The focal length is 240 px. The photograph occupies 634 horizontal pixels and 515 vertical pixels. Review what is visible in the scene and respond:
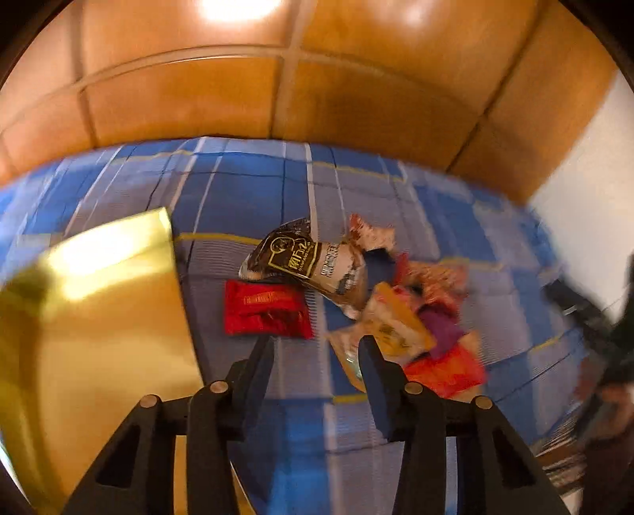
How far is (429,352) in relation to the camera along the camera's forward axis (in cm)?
20.1

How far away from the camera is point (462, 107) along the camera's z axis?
312 mm

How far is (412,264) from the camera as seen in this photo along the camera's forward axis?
0.261 metres

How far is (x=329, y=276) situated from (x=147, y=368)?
18.8cm

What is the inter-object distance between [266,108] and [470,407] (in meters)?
0.438

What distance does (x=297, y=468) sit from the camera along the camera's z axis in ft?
0.503

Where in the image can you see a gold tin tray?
[103,317]

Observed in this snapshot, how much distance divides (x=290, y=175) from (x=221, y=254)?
156 mm

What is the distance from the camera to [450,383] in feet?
0.623

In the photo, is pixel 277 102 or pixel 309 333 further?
pixel 277 102

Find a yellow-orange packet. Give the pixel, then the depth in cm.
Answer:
[400, 329], 20.1 cm

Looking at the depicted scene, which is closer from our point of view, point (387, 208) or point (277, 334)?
point (277, 334)

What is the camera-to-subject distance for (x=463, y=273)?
0.904 ft

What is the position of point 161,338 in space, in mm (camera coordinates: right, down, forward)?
(-138, 55, 181)

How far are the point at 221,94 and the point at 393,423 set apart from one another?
0.442 meters

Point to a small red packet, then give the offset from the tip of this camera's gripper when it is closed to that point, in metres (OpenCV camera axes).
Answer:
[266, 313], offset (-0.042, -0.003, 0.074)

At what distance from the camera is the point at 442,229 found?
13.36 inches

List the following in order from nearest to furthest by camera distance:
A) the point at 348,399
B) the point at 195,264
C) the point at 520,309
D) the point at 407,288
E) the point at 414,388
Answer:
the point at 414,388
the point at 348,399
the point at 195,264
the point at 407,288
the point at 520,309

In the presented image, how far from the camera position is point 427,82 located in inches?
11.03

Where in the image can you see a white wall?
[587,198]

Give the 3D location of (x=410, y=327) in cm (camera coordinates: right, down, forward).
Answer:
(8.5, 4.5, 20.2)
